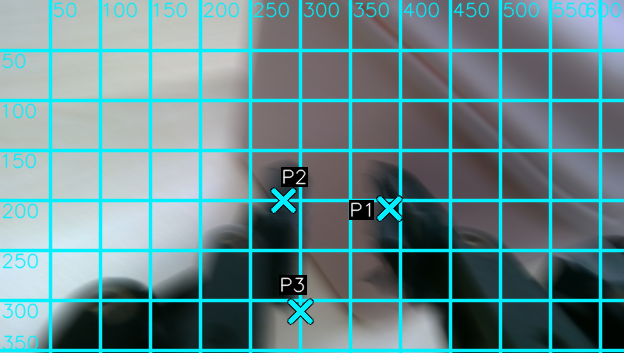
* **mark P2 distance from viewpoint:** 8 centimeters.
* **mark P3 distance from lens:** 16 centimeters.
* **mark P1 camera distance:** 9 centimeters.
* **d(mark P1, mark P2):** 3 centimeters.
